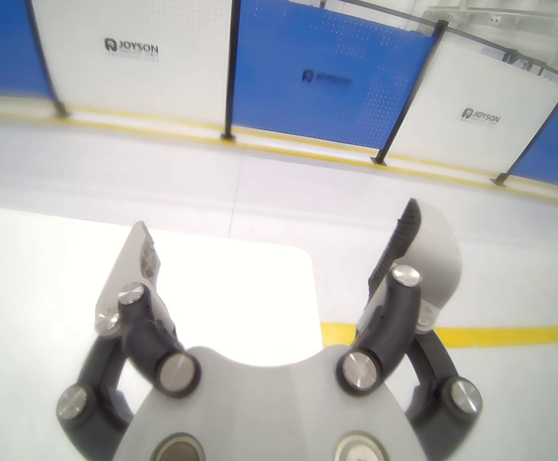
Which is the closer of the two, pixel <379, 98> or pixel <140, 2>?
pixel <140, 2>

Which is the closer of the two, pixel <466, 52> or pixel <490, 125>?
pixel <466, 52>

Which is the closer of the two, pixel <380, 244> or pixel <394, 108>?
pixel <380, 244>

